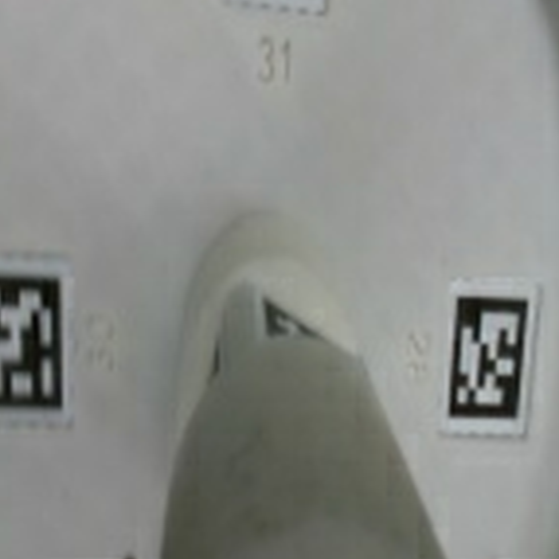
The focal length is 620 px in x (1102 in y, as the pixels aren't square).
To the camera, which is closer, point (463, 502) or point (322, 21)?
point (322, 21)

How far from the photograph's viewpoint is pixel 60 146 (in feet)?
0.478

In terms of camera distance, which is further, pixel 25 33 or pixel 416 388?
pixel 416 388

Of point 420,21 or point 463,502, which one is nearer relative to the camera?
point 420,21

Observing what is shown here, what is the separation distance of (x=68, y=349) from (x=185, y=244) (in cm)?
3.3

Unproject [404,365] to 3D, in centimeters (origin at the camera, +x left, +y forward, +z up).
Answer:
(-3.3, 16.3, -1.3)

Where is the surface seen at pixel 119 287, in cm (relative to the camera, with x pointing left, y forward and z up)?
(4.0, 15.2, -0.1)

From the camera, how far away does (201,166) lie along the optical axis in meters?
0.150

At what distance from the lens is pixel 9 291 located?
149 millimetres

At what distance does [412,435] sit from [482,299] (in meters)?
0.027

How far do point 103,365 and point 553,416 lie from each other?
0.120 metres

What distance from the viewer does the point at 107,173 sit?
14.8 cm

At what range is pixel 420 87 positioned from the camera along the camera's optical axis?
153 mm

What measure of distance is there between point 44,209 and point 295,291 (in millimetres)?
61

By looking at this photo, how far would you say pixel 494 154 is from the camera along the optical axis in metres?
0.157

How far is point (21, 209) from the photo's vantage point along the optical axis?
147mm

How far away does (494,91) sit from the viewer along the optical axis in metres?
0.155

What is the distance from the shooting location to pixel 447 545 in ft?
0.567

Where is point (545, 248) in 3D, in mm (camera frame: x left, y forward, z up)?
(-69, 162, 5)

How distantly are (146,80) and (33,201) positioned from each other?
32mm

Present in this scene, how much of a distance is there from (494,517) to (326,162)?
0.245ft
